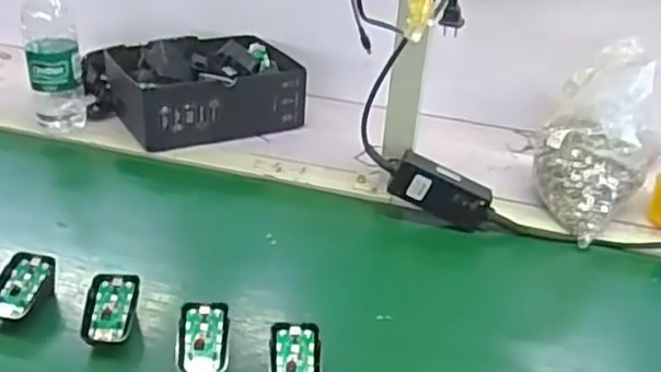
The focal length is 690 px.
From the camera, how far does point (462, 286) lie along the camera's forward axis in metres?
0.859

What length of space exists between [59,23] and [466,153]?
23.13 inches

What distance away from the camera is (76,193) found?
91.9 centimetres

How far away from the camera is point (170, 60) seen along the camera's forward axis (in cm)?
98.5

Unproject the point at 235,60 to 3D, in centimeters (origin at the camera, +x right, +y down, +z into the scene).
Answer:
(-14.0, -18.5, 102.6)

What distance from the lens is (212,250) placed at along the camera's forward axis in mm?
883

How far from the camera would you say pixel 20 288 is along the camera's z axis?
0.641m

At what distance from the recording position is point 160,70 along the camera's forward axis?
95.1cm

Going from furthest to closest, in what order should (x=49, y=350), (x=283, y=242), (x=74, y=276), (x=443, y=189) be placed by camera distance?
1. (x=283, y=242)
2. (x=443, y=189)
3. (x=74, y=276)
4. (x=49, y=350)

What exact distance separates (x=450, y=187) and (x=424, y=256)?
0.097m

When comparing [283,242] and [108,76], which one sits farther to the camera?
[108,76]

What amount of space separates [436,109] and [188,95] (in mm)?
439

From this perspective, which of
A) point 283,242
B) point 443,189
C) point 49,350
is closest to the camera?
point 49,350

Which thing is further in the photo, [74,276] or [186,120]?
[186,120]

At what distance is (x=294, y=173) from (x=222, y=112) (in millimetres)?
139

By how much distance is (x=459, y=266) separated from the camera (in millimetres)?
857

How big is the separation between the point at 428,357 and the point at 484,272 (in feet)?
0.410

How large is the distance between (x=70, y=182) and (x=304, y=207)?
31.5cm

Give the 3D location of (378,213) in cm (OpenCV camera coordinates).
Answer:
(6.1, 3.6, 89.1)

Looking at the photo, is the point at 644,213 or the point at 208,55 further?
the point at 208,55

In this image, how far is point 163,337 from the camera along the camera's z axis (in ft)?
2.092

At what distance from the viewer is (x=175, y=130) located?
3.046ft

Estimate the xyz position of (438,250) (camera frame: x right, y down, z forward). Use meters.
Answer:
(0.132, 0.078, 0.850)
